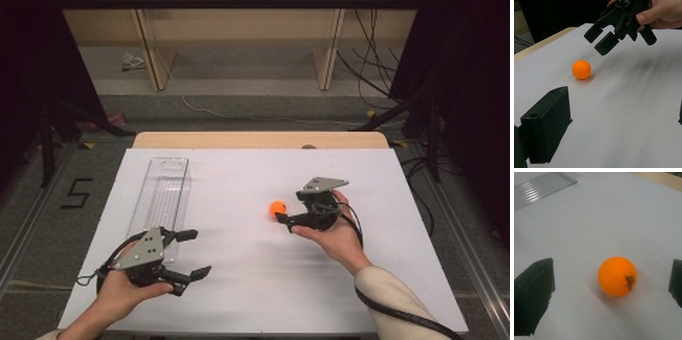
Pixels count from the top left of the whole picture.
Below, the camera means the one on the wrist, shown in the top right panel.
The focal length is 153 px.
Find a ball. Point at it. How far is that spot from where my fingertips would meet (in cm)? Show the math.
Where the fingertips would meet: at (626, 94), depth: about 11.4 cm
Ball: at (581, 68), depth: about 31.3 cm
Forward = object depth - fingertip depth = 31.3 - 11.4 = 19.9 cm
Right of the fingertips: about -7.5 cm
Down from the fingertips: about -3.9 cm
Distance = sqrt(forward^2 + right^2 + down^2) = sqrt(19.9^2 + (-7.5)^2 + (-3.9)^2) = 21.6 cm
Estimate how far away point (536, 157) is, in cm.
7.0
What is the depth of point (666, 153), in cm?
19.7
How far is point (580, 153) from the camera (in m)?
0.202
